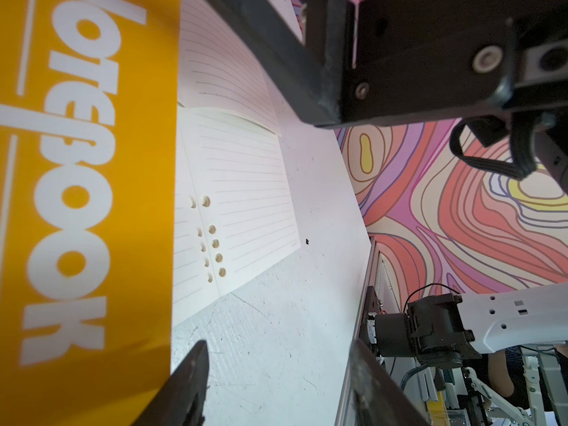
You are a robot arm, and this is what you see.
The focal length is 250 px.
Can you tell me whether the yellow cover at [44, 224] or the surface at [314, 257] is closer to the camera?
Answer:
The yellow cover at [44, 224], it seems.
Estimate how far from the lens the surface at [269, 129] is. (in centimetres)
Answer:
Approximately 29.2 cm.
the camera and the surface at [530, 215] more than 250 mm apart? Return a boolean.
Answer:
true
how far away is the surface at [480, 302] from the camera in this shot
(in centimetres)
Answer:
Somewhere near 35.1 cm.
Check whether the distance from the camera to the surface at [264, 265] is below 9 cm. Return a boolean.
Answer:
false
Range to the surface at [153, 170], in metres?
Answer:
It's about 0.108 m away.
